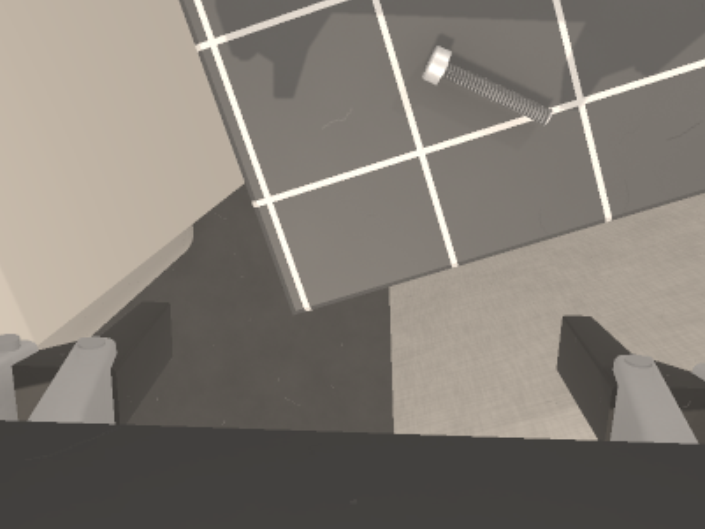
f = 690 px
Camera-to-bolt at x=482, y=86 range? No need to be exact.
9 inches
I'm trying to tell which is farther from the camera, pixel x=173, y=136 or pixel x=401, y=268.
Pixel x=173, y=136
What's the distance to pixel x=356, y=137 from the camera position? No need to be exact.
9 inches
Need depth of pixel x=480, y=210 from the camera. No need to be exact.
9 inches
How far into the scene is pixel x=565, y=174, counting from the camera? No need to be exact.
9 inches
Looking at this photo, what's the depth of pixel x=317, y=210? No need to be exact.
9 inches
